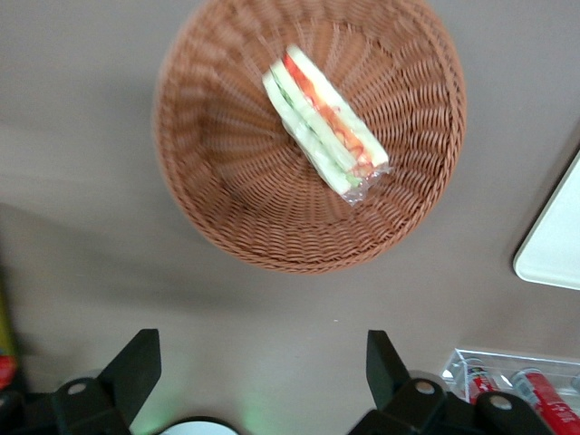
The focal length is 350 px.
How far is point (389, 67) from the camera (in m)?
0.34
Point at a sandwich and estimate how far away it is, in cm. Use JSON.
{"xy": [323, 127], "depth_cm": 28.6}
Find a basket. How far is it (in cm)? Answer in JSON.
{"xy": [227, 208], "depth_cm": 38.9}
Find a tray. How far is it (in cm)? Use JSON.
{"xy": [552, 245], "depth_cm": 46.2}
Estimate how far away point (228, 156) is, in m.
0.37
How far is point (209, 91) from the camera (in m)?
0.34
